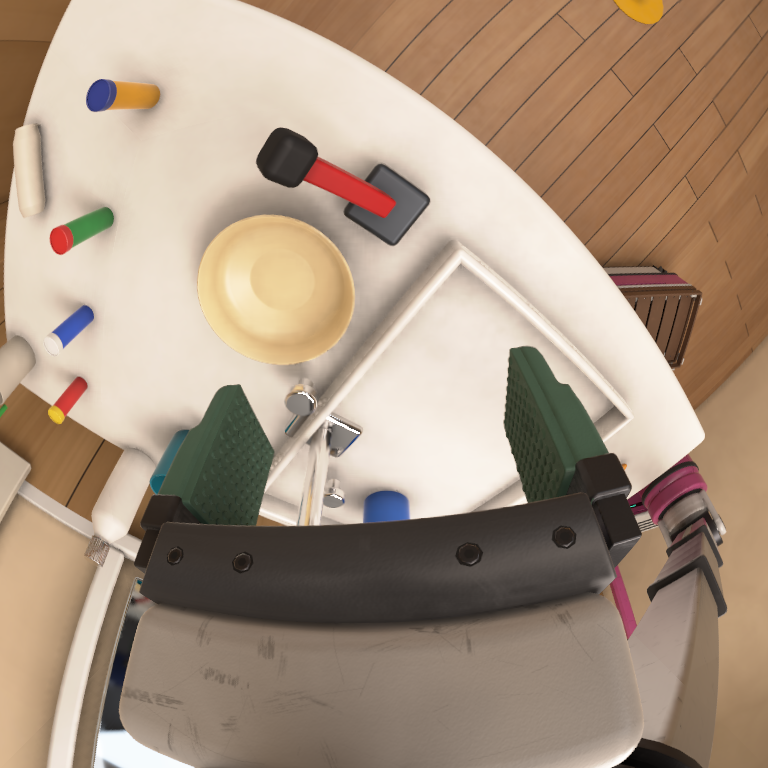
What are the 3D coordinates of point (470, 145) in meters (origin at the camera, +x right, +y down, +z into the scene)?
(0.076, -0.209, 0.262)

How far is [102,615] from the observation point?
1.405 feet

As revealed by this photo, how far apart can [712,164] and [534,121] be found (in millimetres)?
860

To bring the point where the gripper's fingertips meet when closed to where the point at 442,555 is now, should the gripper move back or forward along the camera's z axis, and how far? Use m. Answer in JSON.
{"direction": "back", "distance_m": 0.073}

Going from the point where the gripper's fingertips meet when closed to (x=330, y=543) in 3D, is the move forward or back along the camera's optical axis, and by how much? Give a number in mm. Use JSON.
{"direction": "back", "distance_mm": 68}

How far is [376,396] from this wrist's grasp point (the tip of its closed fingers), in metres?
0.30

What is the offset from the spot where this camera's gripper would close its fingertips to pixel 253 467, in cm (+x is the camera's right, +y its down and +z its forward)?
(-4.6, 2.2, -0.7)

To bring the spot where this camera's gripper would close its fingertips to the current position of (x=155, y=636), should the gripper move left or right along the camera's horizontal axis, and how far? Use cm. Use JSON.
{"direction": "left", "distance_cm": 4.2}

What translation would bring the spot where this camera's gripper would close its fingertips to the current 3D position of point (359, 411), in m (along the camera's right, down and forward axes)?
(-0.028, 0.026, 0.320)

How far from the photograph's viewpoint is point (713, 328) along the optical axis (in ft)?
4.27

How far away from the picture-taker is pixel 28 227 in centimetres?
26.5

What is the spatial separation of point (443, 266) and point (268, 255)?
0.541 ft

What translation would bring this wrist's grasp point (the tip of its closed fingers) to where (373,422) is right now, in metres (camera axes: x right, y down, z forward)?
(-0.011, 0.042, 0.332)

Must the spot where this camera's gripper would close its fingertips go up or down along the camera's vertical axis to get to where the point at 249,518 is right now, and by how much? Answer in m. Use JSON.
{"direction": "down", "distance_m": 0.039}

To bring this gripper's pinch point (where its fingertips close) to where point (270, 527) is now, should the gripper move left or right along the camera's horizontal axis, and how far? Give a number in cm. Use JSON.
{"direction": "left", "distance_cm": 2.1}

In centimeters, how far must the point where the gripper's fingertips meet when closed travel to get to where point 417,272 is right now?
24.1

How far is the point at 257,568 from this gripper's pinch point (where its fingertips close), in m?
0.08

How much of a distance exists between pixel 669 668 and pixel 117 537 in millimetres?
641

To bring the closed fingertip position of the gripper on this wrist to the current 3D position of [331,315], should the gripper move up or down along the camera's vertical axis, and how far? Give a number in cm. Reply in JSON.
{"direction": "up", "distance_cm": 7.6}

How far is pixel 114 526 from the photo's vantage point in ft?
1.33
